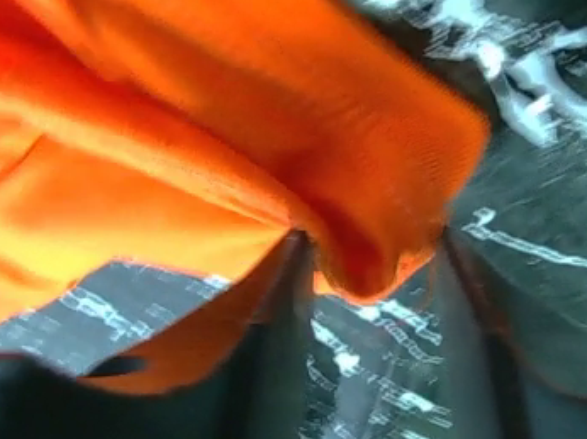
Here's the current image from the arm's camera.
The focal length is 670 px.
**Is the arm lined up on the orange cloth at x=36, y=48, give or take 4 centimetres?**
no

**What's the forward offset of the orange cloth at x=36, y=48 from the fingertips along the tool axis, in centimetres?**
3.6 centimetres along the approach axis.

